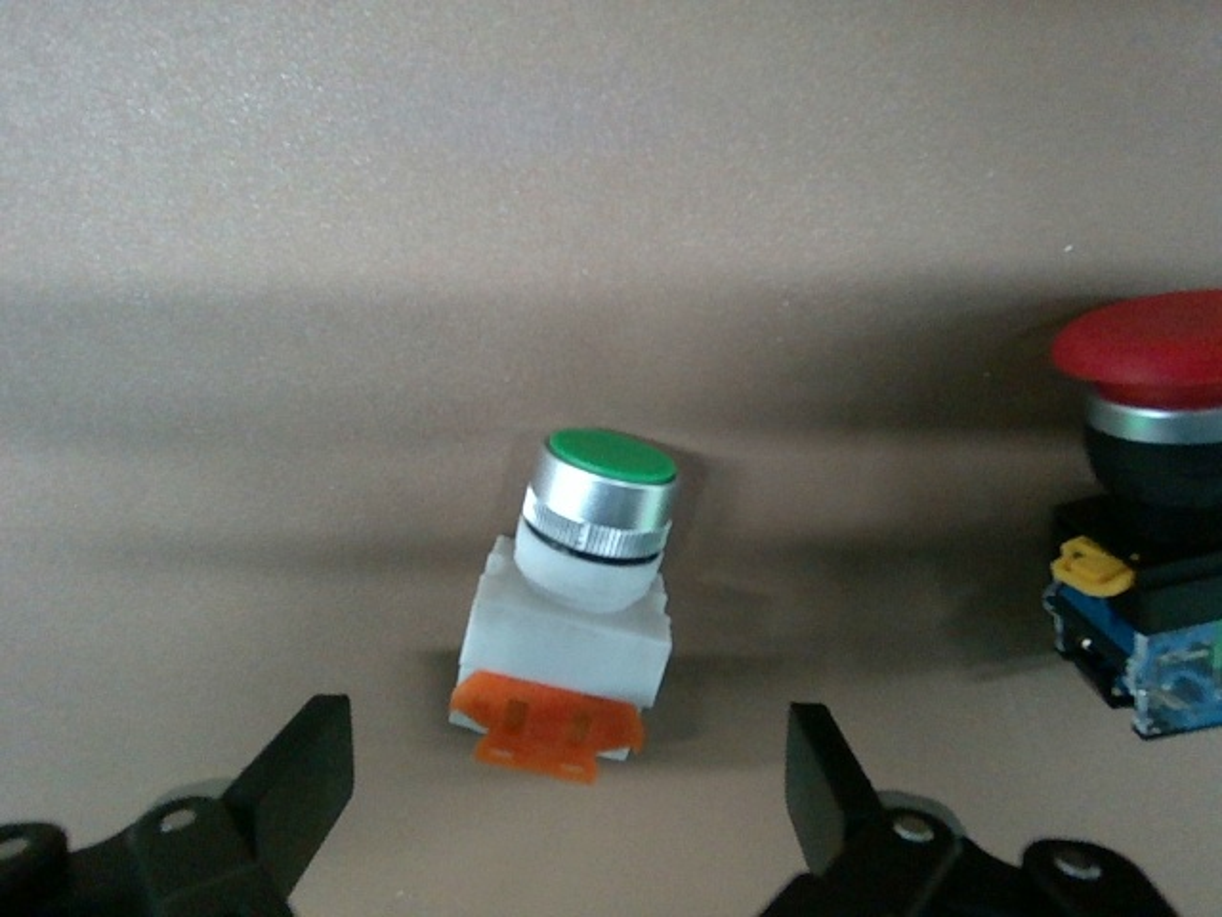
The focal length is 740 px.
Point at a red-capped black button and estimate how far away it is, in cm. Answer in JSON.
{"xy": [1152, 348], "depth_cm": 12.0}
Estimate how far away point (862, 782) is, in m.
0.119
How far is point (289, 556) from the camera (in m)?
0.155
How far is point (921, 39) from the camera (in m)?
0.126
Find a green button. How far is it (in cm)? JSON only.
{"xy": [608, 453], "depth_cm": 13.3}
